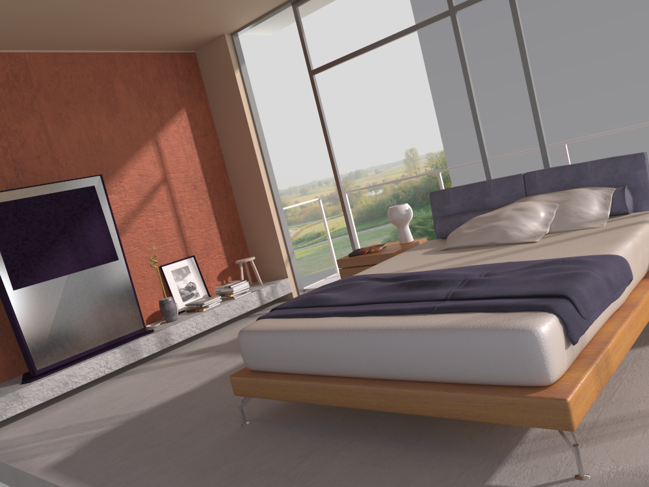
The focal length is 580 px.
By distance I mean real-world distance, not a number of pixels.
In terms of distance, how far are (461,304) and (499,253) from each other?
3.80 ft

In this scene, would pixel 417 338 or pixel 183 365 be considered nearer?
pixel 417 338

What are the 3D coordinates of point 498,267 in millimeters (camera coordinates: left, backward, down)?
(-938, -3113, 132)

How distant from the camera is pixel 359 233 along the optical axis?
24.3 meters

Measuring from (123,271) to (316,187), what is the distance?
61.1 ft

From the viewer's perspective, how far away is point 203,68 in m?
6.90

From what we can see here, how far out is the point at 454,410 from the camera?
2392 mm

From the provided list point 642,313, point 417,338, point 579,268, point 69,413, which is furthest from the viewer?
point 69,413

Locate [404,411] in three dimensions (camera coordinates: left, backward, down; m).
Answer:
(-0.35, -2.57, 0.75)

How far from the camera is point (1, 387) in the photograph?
4.82 m

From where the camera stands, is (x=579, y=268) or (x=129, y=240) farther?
(x=129, y=240)

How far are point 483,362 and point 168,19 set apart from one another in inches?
187

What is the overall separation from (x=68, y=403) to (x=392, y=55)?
21808 millimetres

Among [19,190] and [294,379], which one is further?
[19,190]

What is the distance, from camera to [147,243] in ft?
20.3

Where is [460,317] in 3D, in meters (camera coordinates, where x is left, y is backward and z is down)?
(-0.58, -2.47, 0.32)

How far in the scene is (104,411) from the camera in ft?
14.3

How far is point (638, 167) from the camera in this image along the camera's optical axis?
387 cm

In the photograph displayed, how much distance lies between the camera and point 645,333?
327 cm

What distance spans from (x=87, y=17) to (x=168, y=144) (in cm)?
172

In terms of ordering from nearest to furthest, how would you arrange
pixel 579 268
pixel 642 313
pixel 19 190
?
pixel 579 268 → pixel 642 313 → pixel 19 190

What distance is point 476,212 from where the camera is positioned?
4.52 meters

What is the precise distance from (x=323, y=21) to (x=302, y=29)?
1872 centimetres
